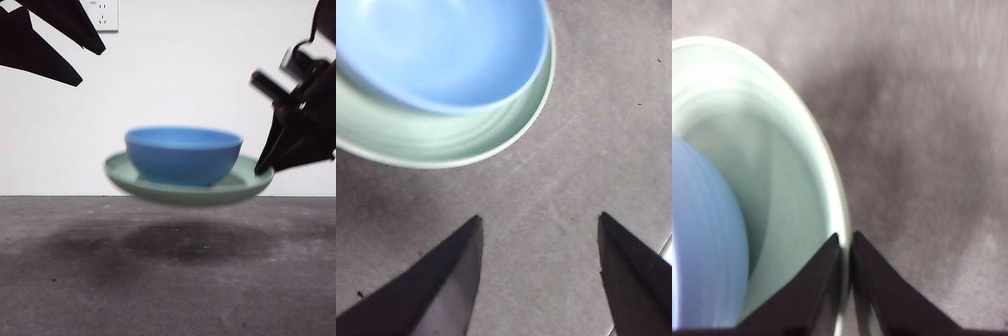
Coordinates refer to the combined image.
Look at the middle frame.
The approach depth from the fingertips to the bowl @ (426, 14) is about 0.186 m.
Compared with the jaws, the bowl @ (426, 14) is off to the left.
